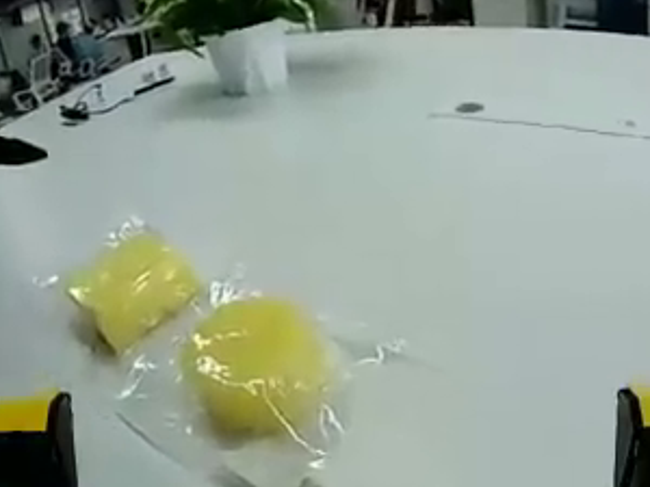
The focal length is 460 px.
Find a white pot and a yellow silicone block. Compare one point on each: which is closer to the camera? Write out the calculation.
White pot: pixel (248, 55), depth ≈ 80.0 cm
Yellow silicone block: pixel (252, 358), depth ≈ 23.0 cm
Depths: 23.0 < 80.0
Closer: yellow silicone block
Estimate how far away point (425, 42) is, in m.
0.993
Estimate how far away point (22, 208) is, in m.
0.590
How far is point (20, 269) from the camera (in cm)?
42.9
